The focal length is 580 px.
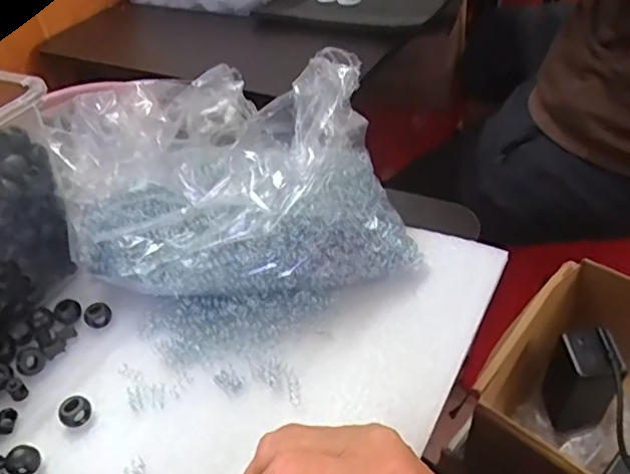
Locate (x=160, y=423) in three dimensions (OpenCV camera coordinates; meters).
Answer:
(-0.090, 0.108, 0.337)

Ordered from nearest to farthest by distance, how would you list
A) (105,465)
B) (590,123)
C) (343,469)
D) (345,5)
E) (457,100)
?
(343,469) < (105,465) < (590,123) < (345,5) < (457,100)

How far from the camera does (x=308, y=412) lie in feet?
1.09

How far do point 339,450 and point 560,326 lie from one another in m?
0.47

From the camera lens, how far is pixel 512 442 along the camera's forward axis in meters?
0.51

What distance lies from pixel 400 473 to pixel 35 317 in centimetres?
28.3

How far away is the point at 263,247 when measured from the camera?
367 mm

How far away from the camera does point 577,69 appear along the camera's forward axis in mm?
657

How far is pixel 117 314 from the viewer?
16.03 inches

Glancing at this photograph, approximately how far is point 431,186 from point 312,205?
1.771 ft

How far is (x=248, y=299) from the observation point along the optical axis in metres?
0.39

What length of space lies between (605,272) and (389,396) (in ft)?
1.23

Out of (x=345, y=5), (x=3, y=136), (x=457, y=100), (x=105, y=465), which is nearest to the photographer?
(x=105, y=465)

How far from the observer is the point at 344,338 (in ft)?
1.21

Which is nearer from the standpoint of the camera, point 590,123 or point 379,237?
point 379,237

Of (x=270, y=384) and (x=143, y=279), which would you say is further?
(x=143, y=279)

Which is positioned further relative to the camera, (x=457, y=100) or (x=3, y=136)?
(x=457, y=100)

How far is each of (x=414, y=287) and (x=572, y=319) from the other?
34.0 cm

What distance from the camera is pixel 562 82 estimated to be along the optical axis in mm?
702

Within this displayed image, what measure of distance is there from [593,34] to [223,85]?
451mm

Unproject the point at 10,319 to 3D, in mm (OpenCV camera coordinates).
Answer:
(-206, 56, 393)

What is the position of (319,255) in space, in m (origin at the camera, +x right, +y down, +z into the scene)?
(0.003, 0.012, 0.376)

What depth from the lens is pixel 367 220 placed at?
379mm
